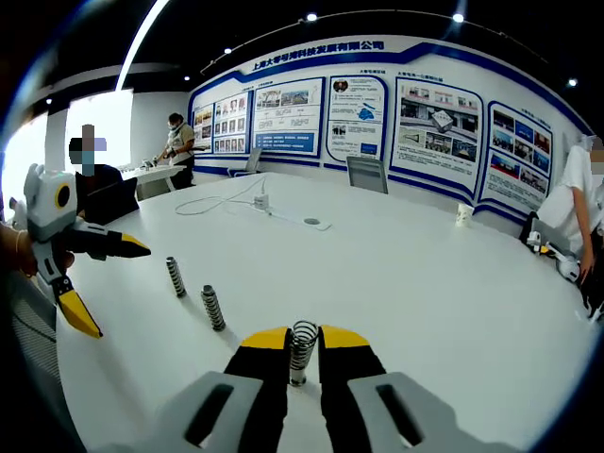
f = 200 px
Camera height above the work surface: 0.18 metres
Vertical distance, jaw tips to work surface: 0.07 metres
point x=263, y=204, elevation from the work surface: 0.02 metres
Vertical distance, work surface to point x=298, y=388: 0.00 metres
